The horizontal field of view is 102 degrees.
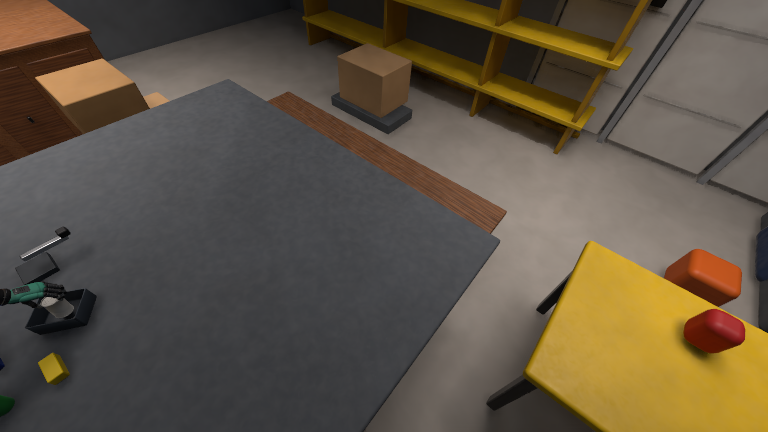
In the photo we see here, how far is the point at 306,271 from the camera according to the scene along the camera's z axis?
4.958ft

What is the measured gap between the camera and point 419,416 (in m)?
1.788

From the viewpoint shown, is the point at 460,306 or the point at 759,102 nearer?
the point at 460,306

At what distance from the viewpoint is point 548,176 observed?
10.413 ft

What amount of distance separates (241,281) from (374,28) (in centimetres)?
425.4

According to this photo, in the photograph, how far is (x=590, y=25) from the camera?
306.3 cm

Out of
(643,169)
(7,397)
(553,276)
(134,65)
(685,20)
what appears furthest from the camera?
(134,65)

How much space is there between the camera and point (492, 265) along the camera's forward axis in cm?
246.2

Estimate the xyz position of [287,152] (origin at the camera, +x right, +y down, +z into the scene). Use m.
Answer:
(-0.640, -0.421, 2.076)

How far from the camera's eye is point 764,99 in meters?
2.616

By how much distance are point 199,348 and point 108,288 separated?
559mm

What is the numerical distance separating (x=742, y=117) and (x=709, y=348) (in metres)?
2.714

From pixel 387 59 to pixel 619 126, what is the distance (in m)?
2.618

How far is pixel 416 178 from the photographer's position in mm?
2364

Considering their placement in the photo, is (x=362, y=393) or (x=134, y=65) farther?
(x=134, y=65)

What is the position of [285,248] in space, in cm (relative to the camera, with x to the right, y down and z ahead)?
(-50.1, 16.5, 159.0)

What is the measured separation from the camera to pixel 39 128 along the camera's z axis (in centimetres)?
270.6

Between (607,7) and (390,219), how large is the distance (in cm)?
306.2

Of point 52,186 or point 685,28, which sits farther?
point 685,28

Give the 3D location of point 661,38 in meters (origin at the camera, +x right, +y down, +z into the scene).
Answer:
(2.490, -1.593, 2.807)

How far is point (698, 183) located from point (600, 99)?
1.294 m

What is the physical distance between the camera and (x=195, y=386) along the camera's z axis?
3.863 ft

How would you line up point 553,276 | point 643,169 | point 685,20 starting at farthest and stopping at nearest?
1. point 643,169
2. point 685,20
3. point 553,276
